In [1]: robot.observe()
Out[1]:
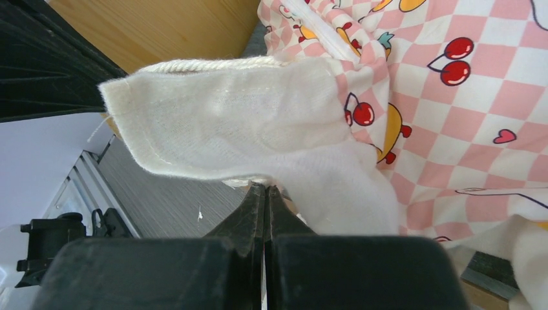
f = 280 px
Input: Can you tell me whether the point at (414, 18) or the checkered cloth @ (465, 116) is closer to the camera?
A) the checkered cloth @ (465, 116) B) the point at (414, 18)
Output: A)
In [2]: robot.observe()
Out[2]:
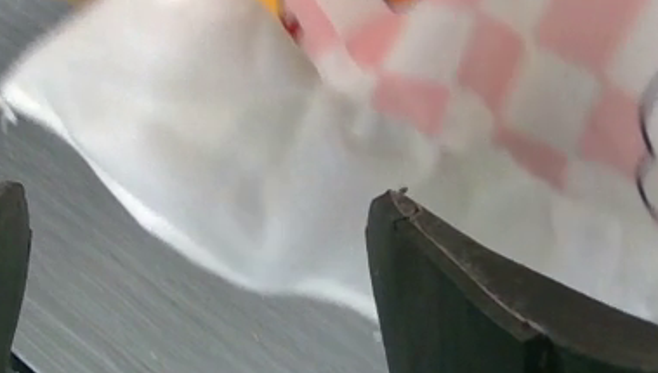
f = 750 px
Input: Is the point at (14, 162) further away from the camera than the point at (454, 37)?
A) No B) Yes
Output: B)
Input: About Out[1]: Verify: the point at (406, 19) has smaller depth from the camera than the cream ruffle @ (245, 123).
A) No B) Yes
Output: A)
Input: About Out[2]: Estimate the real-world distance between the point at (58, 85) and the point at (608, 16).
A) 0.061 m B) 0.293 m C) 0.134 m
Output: C)
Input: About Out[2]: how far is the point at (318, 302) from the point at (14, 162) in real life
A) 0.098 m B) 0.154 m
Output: B)
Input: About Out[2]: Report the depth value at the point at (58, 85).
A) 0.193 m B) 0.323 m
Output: A)
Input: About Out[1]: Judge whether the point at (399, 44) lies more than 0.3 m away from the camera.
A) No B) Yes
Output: A)
